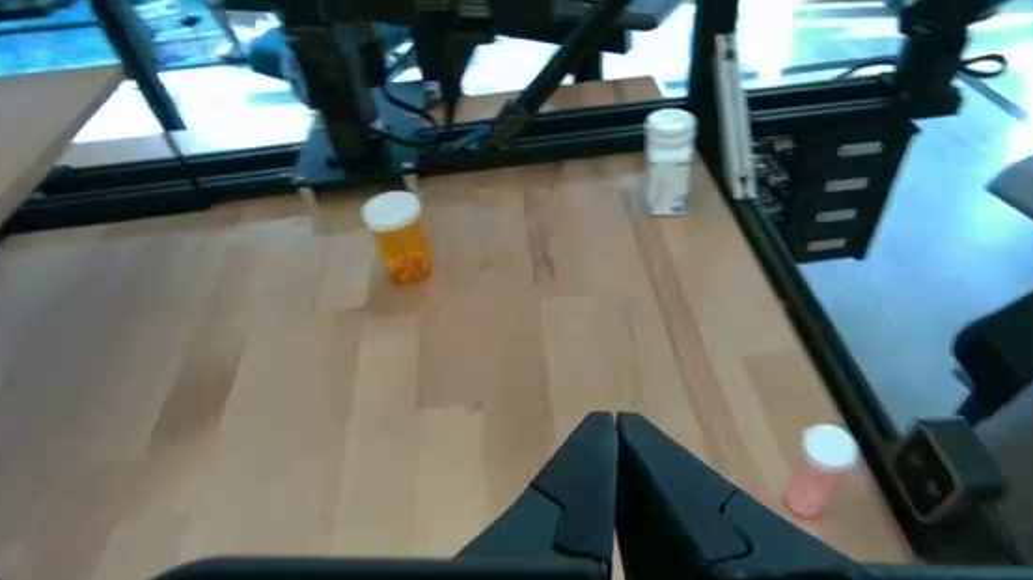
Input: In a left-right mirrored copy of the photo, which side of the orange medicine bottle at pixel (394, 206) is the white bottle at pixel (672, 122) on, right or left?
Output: left
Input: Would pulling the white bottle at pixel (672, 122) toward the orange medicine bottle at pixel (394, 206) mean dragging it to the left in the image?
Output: yes
